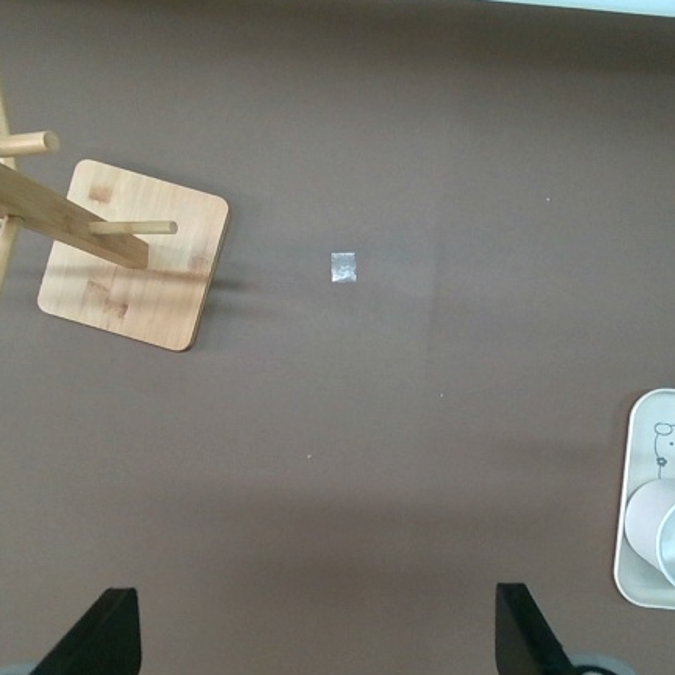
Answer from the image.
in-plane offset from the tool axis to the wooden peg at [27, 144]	14.6 cm to the left / 15.8 cm up
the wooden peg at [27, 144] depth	28.2 cm
